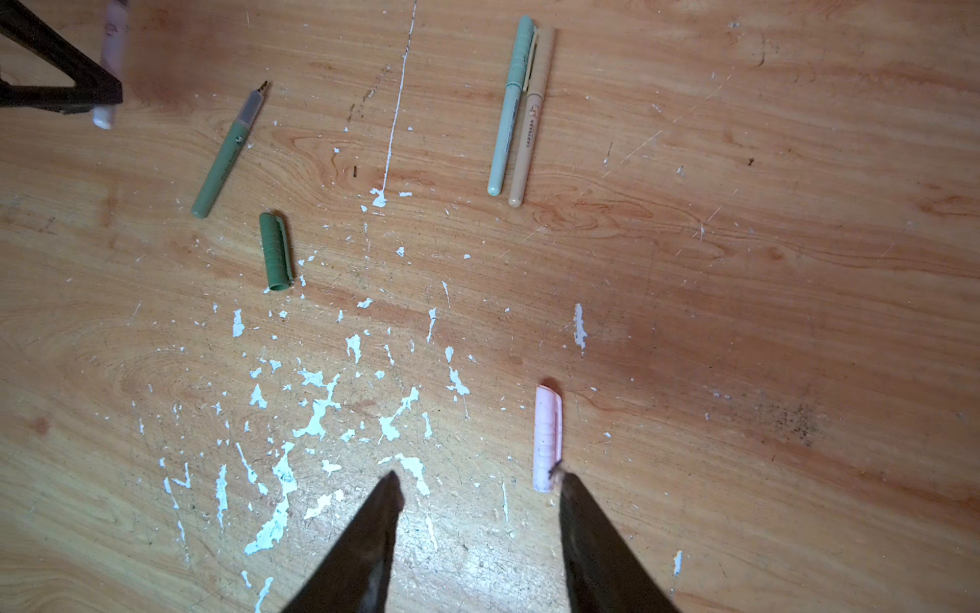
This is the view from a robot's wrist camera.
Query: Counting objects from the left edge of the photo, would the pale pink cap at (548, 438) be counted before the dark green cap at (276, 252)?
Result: no
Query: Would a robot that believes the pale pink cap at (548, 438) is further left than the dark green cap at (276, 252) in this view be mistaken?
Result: yes
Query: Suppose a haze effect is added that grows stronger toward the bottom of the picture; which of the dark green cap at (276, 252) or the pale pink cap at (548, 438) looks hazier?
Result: the pale pink cap
